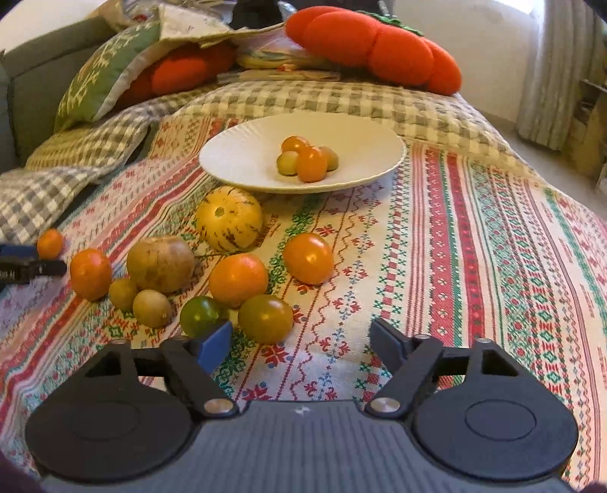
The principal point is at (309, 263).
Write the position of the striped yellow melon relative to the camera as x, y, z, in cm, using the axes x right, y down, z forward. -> (-5.2, -3.0, 19.8)
